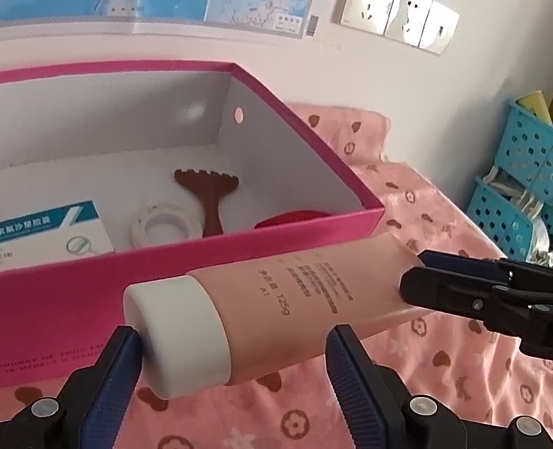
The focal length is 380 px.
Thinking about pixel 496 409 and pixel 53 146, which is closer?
pixel 496 409

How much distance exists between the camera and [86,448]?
6.0 cm

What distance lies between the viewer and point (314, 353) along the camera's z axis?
13.7 centimetres

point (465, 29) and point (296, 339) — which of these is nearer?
point (296, 339)

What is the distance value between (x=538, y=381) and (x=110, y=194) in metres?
0.466

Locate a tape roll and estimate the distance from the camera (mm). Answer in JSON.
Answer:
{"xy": [166, 216], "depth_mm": 316}

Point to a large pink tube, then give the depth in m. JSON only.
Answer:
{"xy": [296, 294], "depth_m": 0.135}

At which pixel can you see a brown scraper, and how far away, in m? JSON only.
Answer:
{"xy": [209, 196], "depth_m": 0.355}

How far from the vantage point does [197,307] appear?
0.374 feet

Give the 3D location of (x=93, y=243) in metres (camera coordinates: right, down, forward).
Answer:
(-0.135, 0.014, 0.259)

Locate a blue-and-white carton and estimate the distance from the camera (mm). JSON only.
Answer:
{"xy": [36, 236], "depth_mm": 244}

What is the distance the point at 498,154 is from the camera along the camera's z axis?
0.823m

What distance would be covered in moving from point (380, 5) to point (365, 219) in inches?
14.47

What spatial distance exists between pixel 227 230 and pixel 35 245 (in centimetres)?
16.5

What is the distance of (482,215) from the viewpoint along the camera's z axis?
34.64 inches

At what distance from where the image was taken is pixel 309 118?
1.620 ft

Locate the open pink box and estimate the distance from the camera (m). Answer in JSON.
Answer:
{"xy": [18, 325], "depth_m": 0.149}

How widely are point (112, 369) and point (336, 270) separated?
0.318 ft

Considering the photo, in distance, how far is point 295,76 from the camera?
0.470 meters

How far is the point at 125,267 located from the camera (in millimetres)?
162

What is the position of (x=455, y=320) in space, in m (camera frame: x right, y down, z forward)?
(0.178, 0.093, 0.339)

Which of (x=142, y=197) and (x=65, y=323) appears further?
(x=142, y=197)
